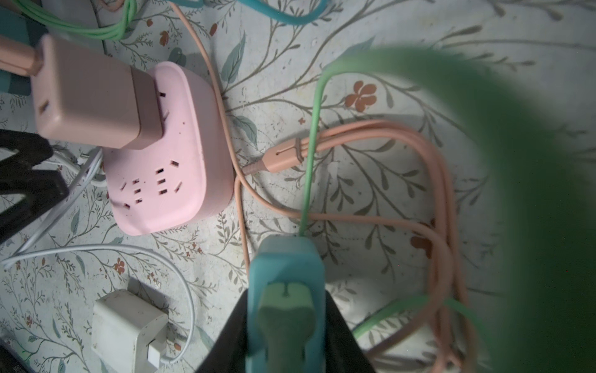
<question>Which border of the frame, left or right, lies nearest the socket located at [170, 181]? Answer in JSON.</question>
<answer>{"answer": "left"}</answer>
<question>When the white charger is dragged toward the photo's centre, which side of it trails, right or left? Answer in JSON.</question>
<answer>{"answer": "left"}</answer>
<question>To protect a centred gripper from the socket, on which side should a bumper pad go, right or left? Answer in JSON.</question>
<answer>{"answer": "left"}</answer>
<question>If a waterline drawn on the image rose steadily from its bottom edge, which of the white charger or the socket would it reach first? Answer in JSON.</question>
<answer>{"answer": "the white charger"}</answer>
<question>If you scatter-plot the objects' pixel coordinates on matplotlib's default y-up axes without inverting them, which of the white charger or the socket is plotted lower? Answer in JSON.</question>
<answer>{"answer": "the socket"}</answer>
